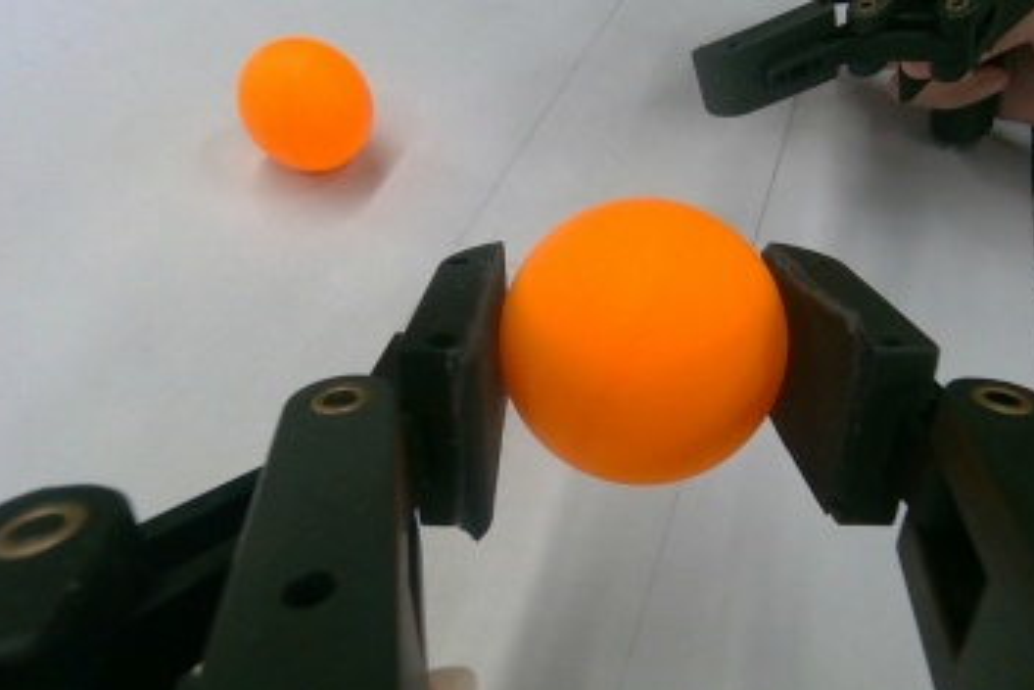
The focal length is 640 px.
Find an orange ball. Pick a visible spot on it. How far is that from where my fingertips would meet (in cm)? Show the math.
Where the fingertips would meet: pixel (620, 324), depth ~ 10.8 cm
Orange ball: pixel (306, 98), depth ~ 18.8 cm
Forward = object depth - fingertip depth = 18.8 - 10.8 = 8.0 cm
Right of the fingertips ~ -8.9 cm
Down from the fingertips ~ -7.1 cm
Distance = sqrt(forward**2 + right**2 + down**2) = sqrt(8.0**2 + (-8.9)**2 + (-7.1)**2) = 13.9 cm
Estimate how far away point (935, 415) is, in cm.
7.6
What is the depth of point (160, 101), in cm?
22.2
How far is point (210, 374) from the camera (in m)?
0.172
